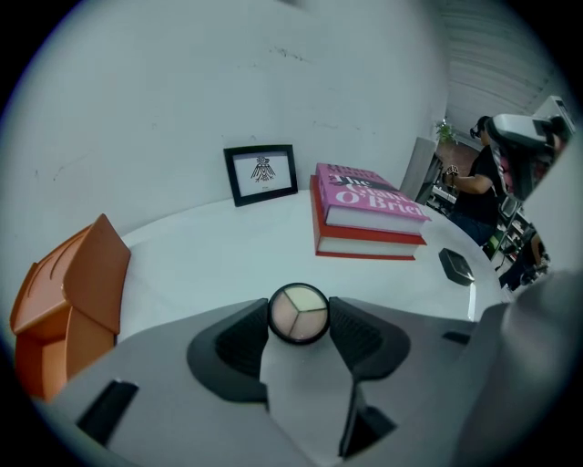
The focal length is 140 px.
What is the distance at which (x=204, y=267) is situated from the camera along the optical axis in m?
0.16

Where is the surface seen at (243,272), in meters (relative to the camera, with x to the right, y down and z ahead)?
(-0.060, 0.047, 0.160)

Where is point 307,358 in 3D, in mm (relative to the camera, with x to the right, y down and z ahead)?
(13, 109, 96)

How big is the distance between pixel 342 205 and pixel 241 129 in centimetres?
24.4

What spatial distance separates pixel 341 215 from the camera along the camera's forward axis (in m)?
0.16

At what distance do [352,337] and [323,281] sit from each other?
0.08 m

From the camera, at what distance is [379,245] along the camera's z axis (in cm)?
17.3

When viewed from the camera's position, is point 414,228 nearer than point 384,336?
No

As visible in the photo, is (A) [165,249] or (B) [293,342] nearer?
(B) [293,342]

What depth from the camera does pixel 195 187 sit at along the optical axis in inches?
9.43

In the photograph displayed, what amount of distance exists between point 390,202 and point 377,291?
0.13 meters

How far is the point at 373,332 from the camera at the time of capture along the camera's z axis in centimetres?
6.0

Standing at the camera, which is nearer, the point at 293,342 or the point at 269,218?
the point at 293,342

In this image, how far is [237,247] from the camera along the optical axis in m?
0.19

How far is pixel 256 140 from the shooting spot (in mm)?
252

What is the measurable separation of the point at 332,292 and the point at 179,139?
0.34 m

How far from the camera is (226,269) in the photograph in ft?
0.53
